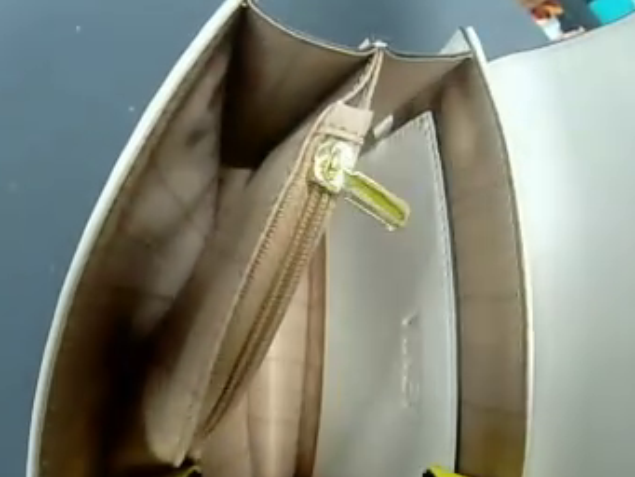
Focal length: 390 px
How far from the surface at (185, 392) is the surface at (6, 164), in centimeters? 15.5 cm
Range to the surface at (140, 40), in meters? 0.193 m
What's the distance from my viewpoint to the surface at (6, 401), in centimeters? 12.3 cm
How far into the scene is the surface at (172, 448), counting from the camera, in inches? 3.3 in
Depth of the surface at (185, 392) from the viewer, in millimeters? 84 mm
